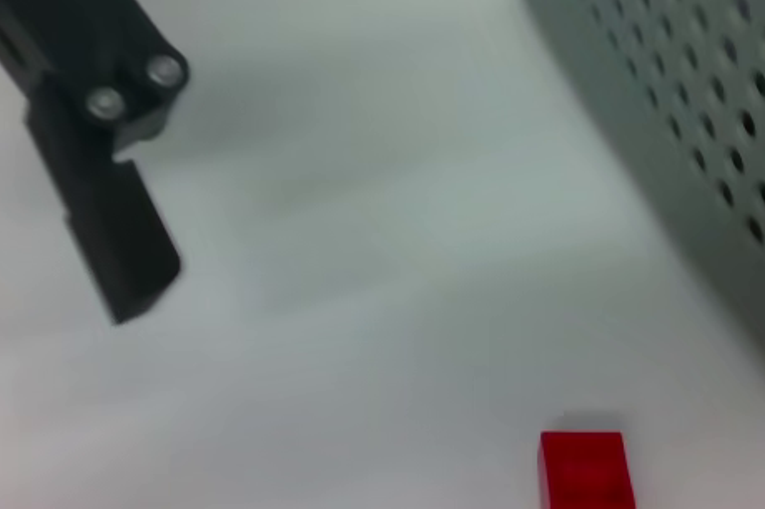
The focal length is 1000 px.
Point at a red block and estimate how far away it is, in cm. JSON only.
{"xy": [584, 501], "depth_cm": 20.2}
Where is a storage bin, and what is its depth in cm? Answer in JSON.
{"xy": [717, 45], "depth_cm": 19.9}
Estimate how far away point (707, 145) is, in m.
0.21
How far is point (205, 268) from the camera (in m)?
0.26
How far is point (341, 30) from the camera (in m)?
0.31
